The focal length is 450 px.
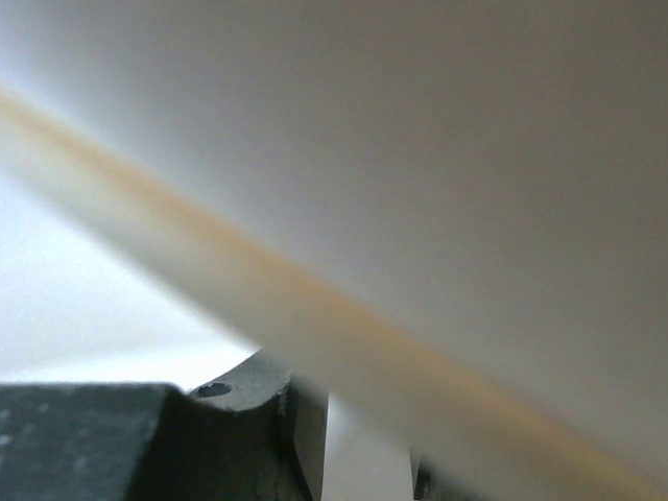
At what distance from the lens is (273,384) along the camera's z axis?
0.08 metres

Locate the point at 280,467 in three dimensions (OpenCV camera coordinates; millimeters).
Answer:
(-7, 29, 60)

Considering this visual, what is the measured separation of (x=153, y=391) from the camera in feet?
0.11

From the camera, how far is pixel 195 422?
3.8 cm

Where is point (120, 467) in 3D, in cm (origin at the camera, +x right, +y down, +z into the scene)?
(-1.4, 1.5, 3.2)

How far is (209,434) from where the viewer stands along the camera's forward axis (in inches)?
1.59

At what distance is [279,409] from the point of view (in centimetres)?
6.1

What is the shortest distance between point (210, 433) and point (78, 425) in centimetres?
1.1

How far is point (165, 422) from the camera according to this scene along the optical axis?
0.03 meters

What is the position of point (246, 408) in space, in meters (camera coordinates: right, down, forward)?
(-0.008, 0.014, 0.041)

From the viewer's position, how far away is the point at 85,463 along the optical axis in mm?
32

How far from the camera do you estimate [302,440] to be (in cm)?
6.9

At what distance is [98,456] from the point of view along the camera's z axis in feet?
0.11
